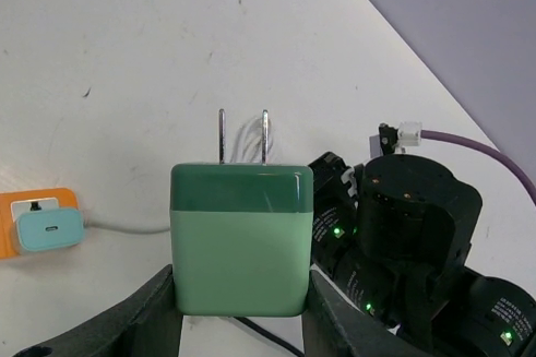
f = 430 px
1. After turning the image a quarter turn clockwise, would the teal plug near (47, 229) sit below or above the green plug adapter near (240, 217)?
Above
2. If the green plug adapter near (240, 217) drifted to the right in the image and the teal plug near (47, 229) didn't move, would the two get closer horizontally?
No
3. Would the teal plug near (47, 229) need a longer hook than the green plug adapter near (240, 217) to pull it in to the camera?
Yes
